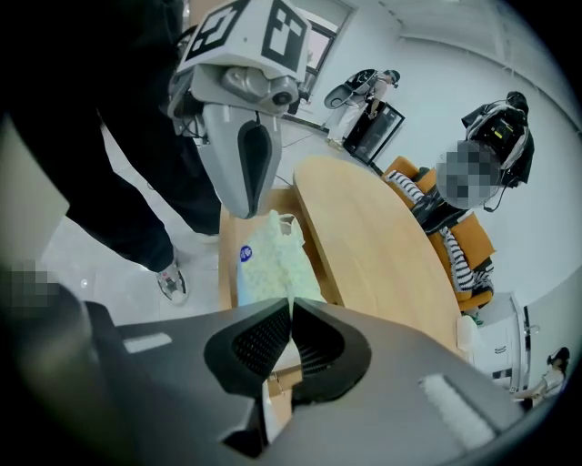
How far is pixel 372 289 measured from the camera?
189 mm

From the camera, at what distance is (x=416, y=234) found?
36.0 cm

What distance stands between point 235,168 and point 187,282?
0.603 meters

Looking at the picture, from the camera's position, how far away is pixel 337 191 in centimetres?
31.1

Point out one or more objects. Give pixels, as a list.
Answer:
- drawer (227, 251)
- pack (272, 265)

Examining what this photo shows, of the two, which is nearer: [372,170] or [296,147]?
[296,147]

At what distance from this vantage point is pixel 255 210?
140 millimetres

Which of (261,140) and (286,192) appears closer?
(261,140)

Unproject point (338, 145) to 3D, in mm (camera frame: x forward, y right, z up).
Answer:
(1922, 713, 1348)

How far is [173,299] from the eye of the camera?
41.1 cm

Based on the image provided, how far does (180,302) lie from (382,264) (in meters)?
0.686

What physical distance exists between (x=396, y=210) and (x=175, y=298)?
883 millimetres

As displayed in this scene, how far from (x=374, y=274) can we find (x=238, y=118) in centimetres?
27.4

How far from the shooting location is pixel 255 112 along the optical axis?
10.7 centimetres

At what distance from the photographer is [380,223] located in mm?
304

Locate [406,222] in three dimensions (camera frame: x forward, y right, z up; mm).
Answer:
(375, 371, 25)

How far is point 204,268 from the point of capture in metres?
0.533

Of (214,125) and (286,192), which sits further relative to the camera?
(286,192)
